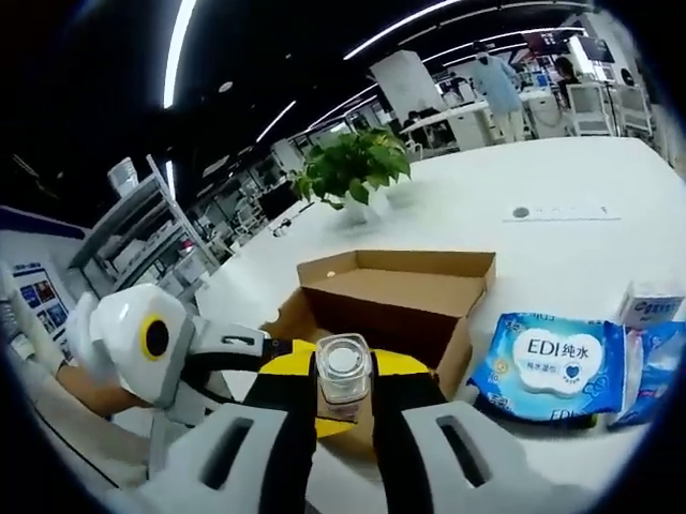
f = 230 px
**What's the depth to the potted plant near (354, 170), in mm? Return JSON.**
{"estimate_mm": 594}

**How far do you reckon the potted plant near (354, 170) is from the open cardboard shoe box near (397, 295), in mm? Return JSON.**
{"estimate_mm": 421}

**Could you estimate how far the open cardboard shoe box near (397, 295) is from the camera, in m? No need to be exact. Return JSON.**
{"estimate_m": 0.28}

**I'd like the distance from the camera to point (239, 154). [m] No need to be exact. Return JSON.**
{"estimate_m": 5.12}

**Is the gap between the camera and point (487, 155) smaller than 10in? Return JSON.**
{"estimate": false}

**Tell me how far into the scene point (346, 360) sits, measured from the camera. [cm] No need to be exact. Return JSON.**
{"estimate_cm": 11}

